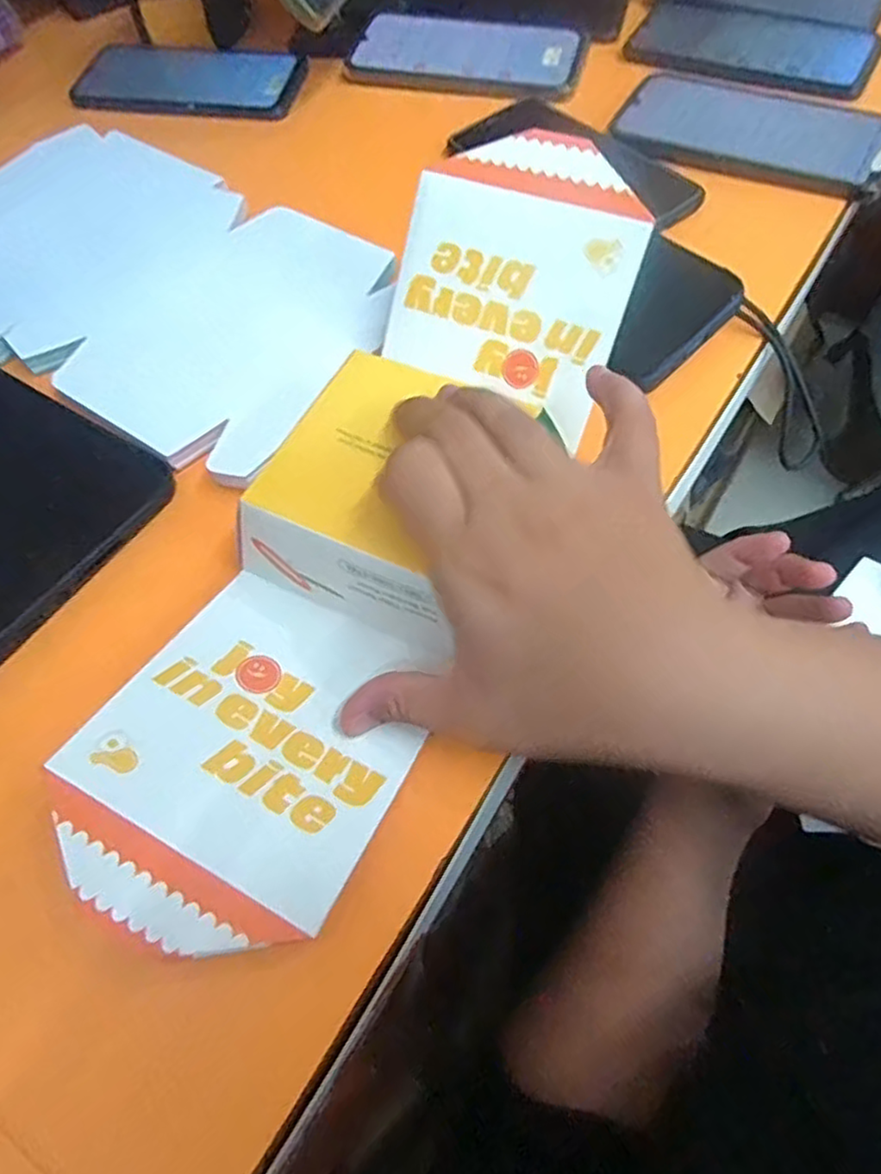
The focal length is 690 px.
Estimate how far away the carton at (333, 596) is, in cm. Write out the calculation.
Edges: (613, 171), (130, 935)
True size across the line of sight ≈ 36.9 cm
Size in the image = √((613 - 130)² + (935 - 171)²) = 904 px
Distance from the camera = focal length · true size / size in the image = 690 · 36.9 / 904 = 28.2 cm
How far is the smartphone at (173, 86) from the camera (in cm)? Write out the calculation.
Edges: (79, 76), (299, 89)
True size across the line of sight ≈ 16.5 cm
Size in the image = √((299 - 79)² + (89 - 76)²) = 220 px
Distance from the camera = focal length · true size / size in the image = 690 · 16.5 / 220 = 51.8 cm
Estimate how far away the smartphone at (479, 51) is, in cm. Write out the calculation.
Edges: (355, 45), (579, 66)
True size across the line of sight ≈ 16.5 cm
Size in the image = √((579 - 355)² + (66 - 45)²) = 225 px
Distance from the camera = focal length · true size / size in the image = 690 · 16.5 / 225 = 50.6 cm
